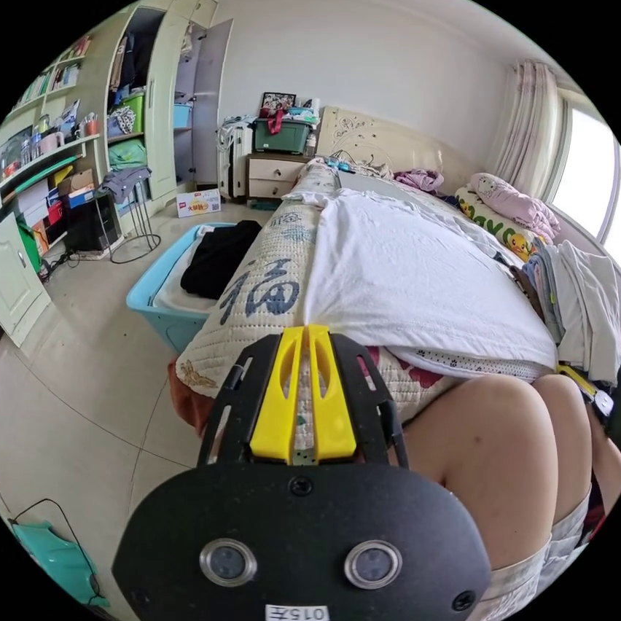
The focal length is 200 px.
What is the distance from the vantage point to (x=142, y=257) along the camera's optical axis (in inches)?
45.18

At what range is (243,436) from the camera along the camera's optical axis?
0.195ft

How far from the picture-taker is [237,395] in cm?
7.5

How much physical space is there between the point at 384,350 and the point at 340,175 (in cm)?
132.4

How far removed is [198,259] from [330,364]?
27.88 inches

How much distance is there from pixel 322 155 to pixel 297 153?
32.8 cm

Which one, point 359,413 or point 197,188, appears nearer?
point 359,413

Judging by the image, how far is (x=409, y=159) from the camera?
6.092 feet

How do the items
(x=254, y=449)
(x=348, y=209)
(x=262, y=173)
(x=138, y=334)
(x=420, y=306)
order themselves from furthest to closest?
1. (x=262, y=173)
2. (x=138, y=334)
3. (x=348, y=209)
4. (x=420, y=306)
5. (x=254, y=449)

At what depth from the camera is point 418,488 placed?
1.53 inches

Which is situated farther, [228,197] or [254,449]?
[228,197]

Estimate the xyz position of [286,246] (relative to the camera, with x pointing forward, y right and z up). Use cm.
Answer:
(32.5, -4.0, 10.4)

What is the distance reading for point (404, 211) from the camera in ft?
2.078

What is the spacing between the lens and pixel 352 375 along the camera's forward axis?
0.086 m

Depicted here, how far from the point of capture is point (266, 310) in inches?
8.91

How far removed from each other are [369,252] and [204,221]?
5.870 feet

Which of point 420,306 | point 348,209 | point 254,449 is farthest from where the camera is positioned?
point 348,209

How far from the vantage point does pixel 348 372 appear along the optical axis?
87 millimetres

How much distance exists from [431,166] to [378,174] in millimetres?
918

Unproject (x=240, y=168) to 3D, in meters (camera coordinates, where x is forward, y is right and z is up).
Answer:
(1.709, -0.692, 1.439)

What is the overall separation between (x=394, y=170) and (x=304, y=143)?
3.473ft

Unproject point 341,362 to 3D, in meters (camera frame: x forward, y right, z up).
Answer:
(0.093, 0.015, -0.024)

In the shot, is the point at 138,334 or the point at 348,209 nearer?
the point at 348,209
